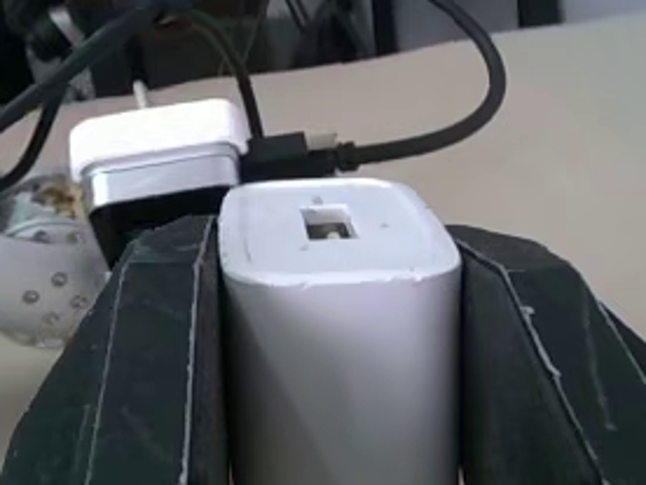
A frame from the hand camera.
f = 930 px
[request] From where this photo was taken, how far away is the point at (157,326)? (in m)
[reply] 0.071m
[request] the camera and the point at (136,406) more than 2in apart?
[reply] Yes
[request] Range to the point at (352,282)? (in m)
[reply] 0.081m
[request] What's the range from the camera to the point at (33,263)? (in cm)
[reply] 33.3cm
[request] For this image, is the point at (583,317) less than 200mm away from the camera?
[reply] Yes
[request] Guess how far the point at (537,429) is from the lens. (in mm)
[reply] 70mm
